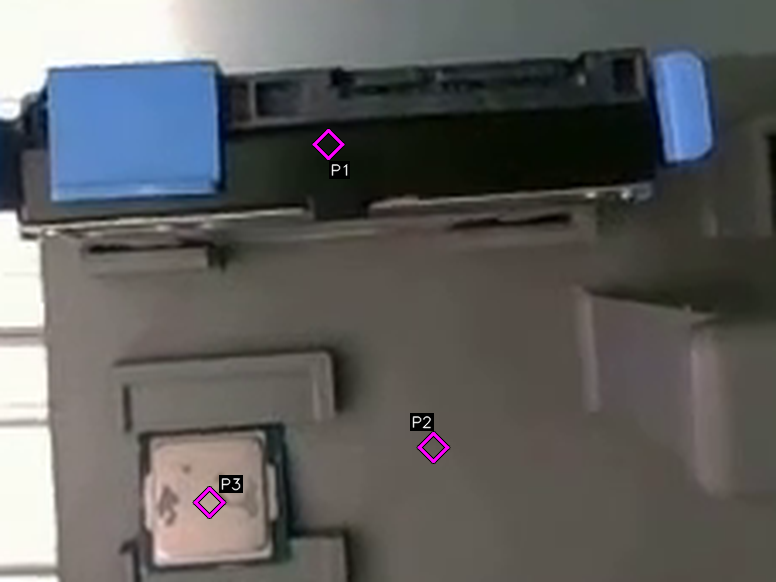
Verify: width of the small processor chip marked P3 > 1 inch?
Yes
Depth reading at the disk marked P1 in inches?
Along the camera's viewing axis, the disk marked P1 is 8.3 inches out.
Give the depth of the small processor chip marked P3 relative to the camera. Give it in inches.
The small processor chip marked P3 lies at roughly 13.5 inches from the camera.
